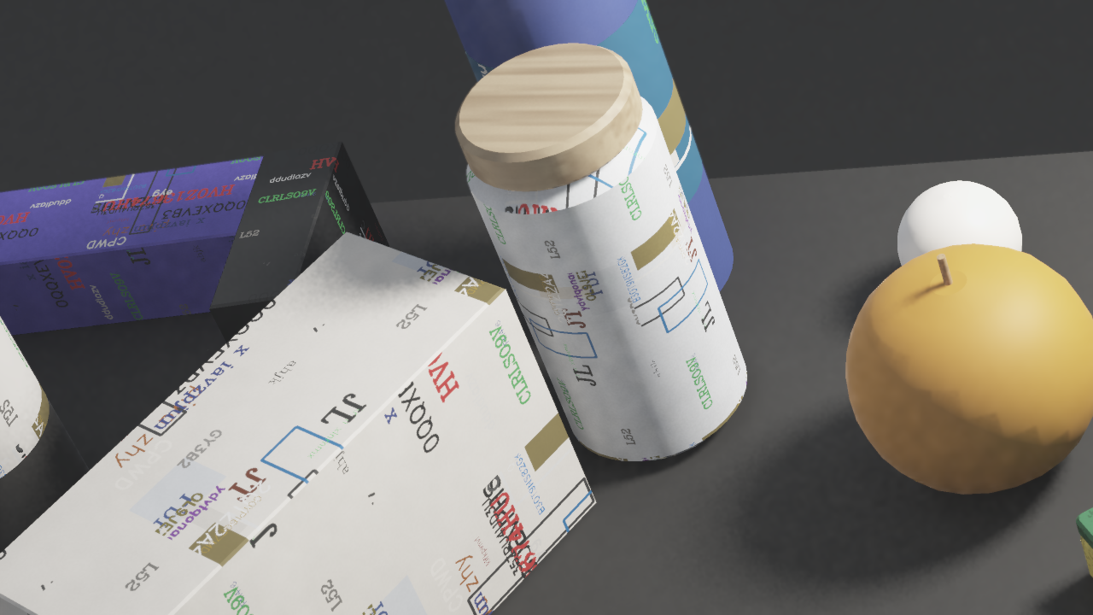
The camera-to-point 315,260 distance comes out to 884 millimetres.
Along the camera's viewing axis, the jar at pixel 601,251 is 815 millimetres out.
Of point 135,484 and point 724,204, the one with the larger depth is point 724,204.
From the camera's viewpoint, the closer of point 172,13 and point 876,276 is point 876,276.
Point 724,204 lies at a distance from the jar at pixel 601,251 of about 158 millimetres.
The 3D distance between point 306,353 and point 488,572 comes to 89 millimetres.
